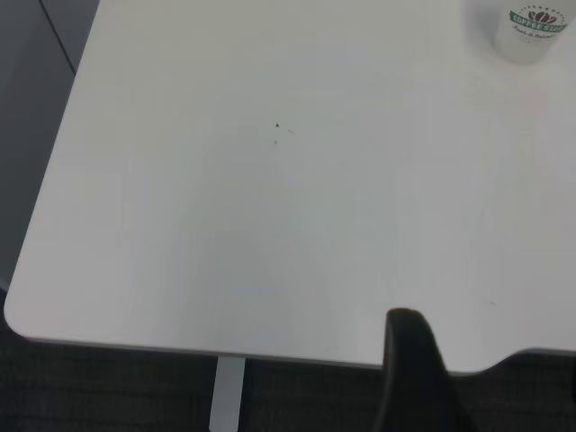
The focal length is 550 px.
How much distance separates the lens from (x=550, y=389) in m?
1.250

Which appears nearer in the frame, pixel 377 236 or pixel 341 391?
pixel 377 236

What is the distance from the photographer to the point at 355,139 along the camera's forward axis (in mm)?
556

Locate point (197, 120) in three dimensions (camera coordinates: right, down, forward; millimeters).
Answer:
(-99, -105, 566)

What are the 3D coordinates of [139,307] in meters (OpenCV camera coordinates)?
(-0.134, 0.074, 0.483)

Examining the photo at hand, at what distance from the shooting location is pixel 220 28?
61.8cm

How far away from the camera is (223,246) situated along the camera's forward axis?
1.664ft

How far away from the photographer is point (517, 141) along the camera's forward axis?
0.556 metres

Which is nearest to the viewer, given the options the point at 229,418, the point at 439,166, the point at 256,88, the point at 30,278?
the point at 30,278

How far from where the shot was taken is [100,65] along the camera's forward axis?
595 mm

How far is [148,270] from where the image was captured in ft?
1.630

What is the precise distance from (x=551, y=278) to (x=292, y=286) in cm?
23.1

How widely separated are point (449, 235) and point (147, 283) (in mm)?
279

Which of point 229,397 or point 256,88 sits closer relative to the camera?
point 256,88

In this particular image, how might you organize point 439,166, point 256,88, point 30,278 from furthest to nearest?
point 256,88, point 439,166, point 30,278

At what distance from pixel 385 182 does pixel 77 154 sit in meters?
0.304

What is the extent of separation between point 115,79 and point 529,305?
46.4 cm

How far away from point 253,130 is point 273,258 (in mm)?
141

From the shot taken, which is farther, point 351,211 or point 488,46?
point 488,46

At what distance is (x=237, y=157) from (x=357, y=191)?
124 millimetres

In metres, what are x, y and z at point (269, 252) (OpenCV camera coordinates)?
(-0.023, 0.028, 0.504)

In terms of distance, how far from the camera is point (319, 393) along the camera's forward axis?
48.91 inches

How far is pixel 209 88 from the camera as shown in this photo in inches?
22.94
